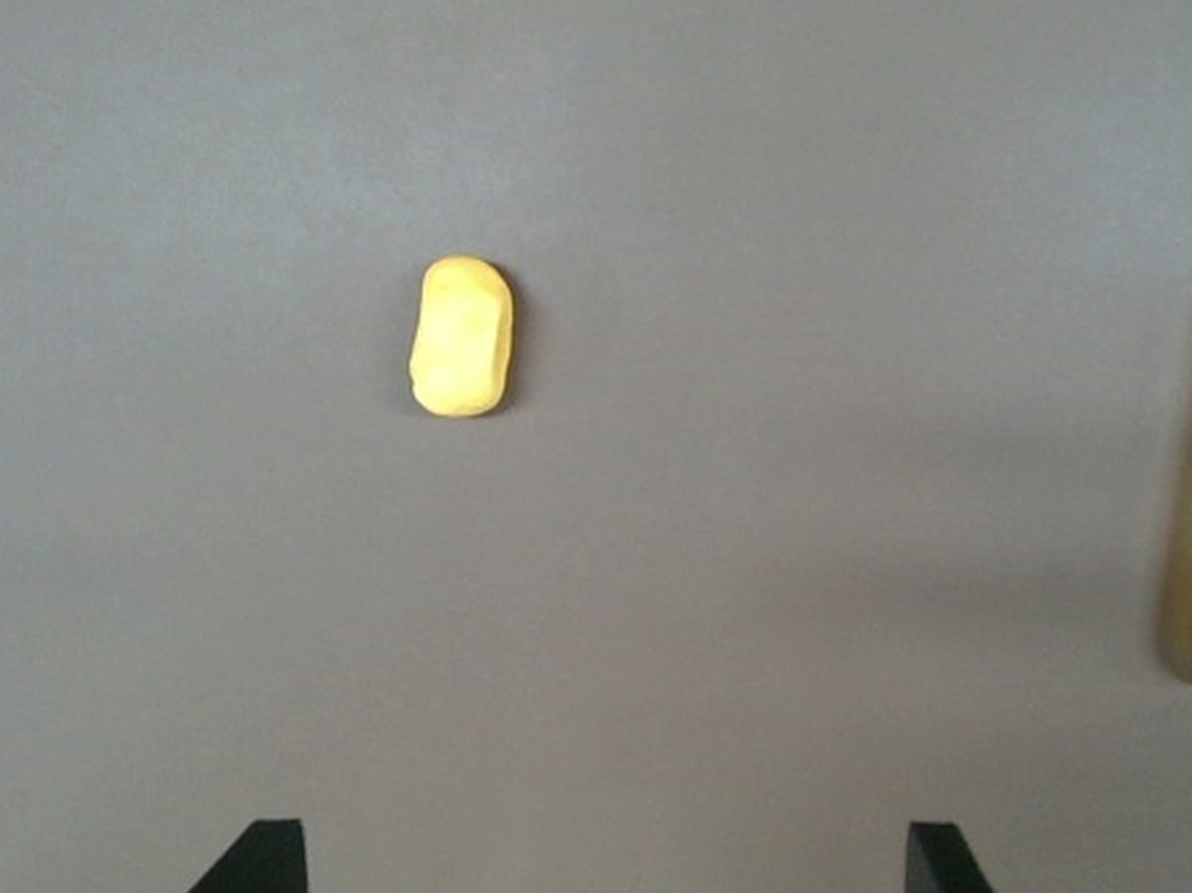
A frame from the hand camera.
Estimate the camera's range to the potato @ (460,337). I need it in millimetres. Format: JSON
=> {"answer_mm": 576}
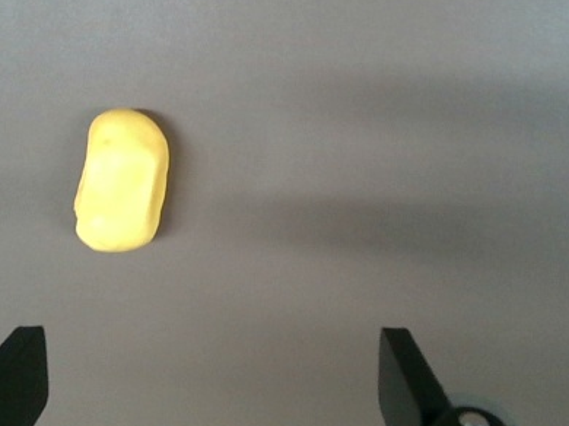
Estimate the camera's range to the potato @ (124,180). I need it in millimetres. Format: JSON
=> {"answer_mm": 339}
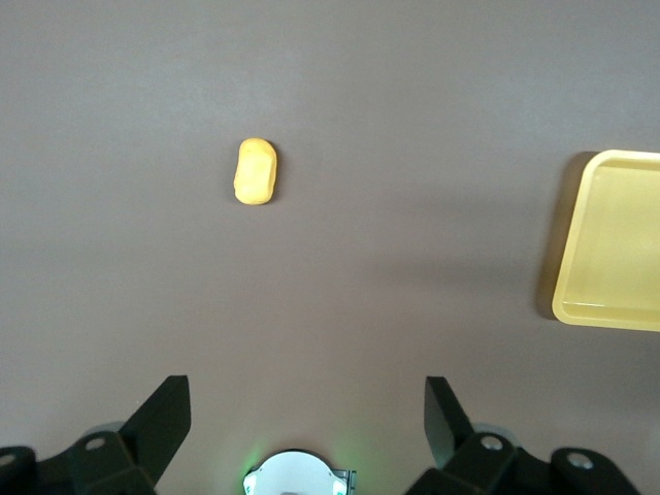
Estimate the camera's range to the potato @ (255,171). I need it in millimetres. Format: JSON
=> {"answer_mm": 543}
